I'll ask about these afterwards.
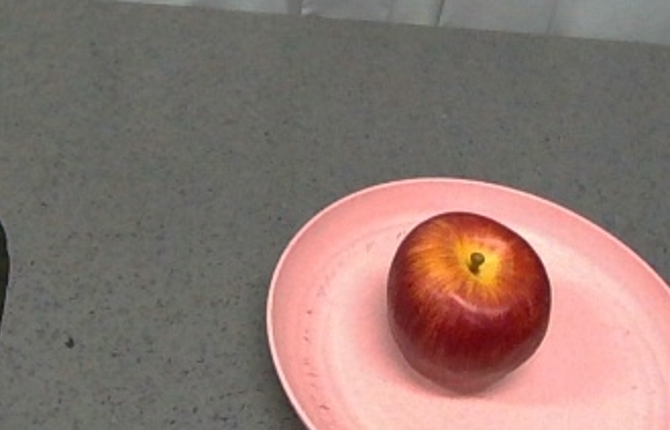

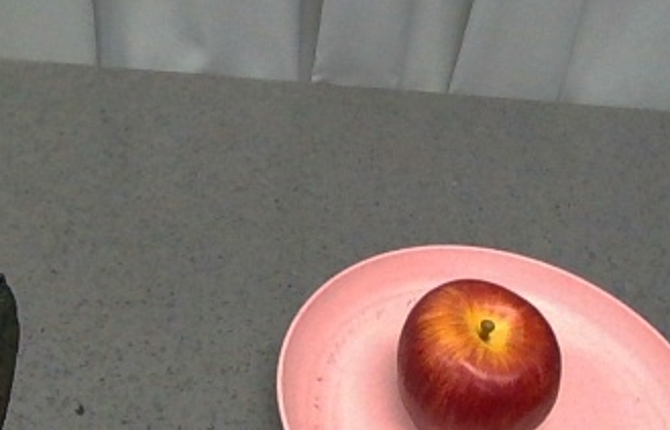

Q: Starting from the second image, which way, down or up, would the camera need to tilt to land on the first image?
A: Down.
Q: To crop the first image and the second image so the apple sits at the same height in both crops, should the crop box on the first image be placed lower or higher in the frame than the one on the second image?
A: Higher.
